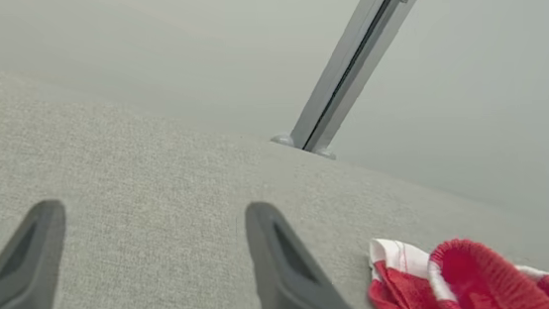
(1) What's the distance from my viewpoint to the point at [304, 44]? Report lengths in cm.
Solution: 68.7 cm from the camera.
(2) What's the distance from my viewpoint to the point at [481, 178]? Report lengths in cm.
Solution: 84.4 cm from the camera.
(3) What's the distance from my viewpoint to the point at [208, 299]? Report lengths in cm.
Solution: 23.1 cm from the camera.
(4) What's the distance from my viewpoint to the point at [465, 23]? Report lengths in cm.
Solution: 70.4 cm from the camera.
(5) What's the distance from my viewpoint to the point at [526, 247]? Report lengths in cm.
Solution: 43.4 cm from the camera.
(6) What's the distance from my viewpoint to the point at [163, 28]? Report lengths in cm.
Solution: 64.5 cm from the camera.
